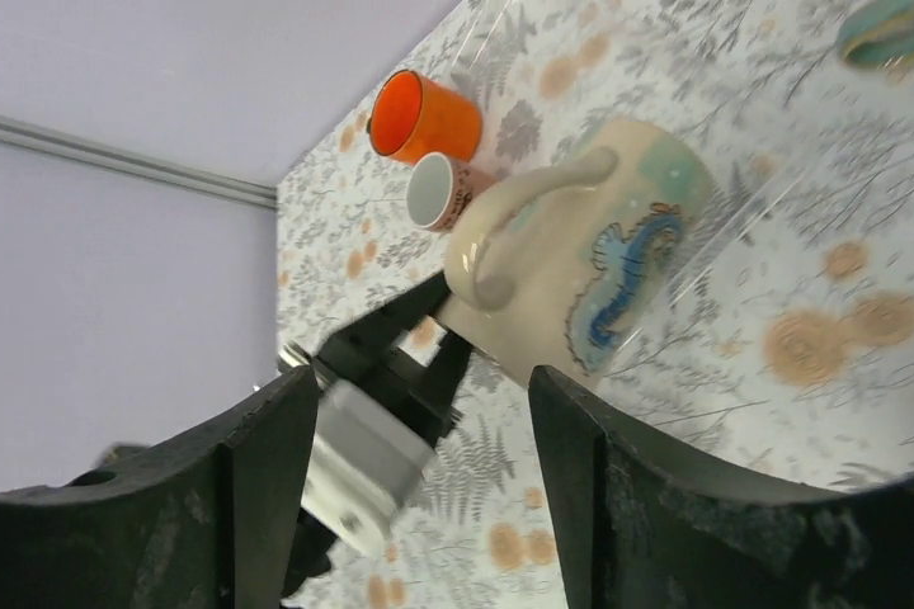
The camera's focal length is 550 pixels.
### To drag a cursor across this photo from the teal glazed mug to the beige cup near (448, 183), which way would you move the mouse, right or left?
left

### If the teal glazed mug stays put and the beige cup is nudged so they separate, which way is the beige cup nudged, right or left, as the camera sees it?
left

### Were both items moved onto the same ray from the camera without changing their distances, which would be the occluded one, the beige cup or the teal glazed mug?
the beige cup

